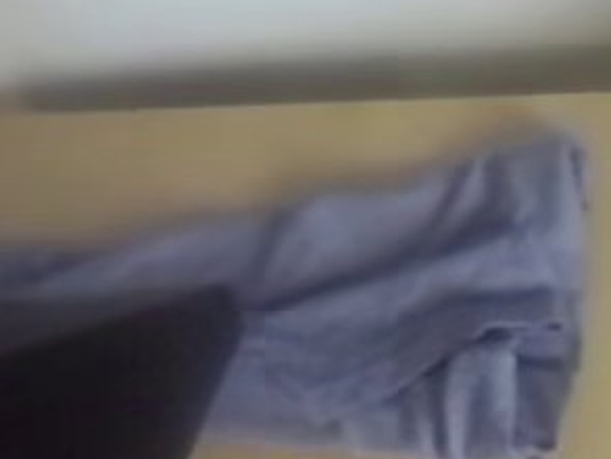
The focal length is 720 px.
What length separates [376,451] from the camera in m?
0.432

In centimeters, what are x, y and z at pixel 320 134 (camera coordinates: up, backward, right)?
(7.8, -58.8, 1.2)

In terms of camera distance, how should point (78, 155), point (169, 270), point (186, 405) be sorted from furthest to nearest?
1. point (78, 155)
2. point (169, 270)
3. point (186, 405)

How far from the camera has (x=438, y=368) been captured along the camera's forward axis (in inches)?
16.32

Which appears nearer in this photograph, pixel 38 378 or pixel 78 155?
pixel 38 378

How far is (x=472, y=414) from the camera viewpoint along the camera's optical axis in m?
0.398

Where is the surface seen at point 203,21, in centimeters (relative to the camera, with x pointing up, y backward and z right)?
(22.1, -75.8, -11.7)

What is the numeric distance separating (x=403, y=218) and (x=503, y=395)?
0.464 feet

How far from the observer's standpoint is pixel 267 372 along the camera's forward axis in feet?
1.593

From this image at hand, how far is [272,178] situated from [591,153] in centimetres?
25.4

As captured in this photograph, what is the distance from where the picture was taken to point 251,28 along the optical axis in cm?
74.3

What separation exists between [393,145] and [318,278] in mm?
126

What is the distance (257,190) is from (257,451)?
21.5 centimetres

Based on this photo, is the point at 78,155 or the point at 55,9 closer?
the point at 78,155

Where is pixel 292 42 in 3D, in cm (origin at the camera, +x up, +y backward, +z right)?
(19.6, -74.3, -1.6)

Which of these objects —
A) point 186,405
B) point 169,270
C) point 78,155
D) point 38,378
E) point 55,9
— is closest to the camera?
point 38,378

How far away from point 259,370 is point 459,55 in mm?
380

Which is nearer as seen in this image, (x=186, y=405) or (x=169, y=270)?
(x=186, y=405)

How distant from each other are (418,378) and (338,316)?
7.1cm

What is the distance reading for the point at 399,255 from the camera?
0.467m

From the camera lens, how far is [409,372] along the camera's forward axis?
1.382 feet

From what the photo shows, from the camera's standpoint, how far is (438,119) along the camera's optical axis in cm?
54.2

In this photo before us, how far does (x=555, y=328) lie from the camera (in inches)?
15.93
